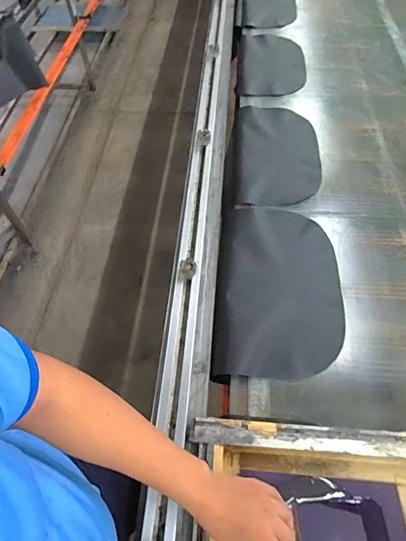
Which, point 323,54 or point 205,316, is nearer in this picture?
point 205,316

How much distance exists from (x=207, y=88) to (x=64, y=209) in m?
1.090

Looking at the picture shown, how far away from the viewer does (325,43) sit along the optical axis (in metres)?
1.276

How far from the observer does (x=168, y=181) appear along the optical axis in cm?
209.1

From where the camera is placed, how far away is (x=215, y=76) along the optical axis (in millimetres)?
1173

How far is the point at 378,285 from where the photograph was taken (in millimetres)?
763

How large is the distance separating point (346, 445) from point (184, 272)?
427mm

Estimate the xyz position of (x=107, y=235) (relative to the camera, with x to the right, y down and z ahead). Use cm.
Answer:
(-50.9, -18.5, 188.9)

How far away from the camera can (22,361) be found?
321 mm

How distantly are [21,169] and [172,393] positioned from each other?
5.808 ft

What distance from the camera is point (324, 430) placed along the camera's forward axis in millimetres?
589

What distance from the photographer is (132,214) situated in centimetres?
198.8

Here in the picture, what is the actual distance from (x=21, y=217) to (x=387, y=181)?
163.0 centimetres

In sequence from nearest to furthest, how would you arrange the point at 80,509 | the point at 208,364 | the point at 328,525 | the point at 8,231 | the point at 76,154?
the point at 80,509 < the point at 328,525 < the point at 208,364 < the point at 8,231 < the point at 76,154

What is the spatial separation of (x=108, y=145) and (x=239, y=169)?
1.460 m

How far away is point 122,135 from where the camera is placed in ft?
7.206

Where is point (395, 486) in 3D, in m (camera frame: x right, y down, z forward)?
(0.296, 0.332, 0.548)

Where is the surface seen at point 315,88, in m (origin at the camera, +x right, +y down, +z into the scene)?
(0.359, -0.580, 1.131)

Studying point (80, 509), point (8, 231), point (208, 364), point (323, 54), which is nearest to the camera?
point (80, 509)

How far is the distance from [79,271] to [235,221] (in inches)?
45.14

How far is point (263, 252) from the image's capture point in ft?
2.696

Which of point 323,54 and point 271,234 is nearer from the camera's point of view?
point 271,234

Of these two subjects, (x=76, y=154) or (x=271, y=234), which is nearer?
(x=271, y=234)
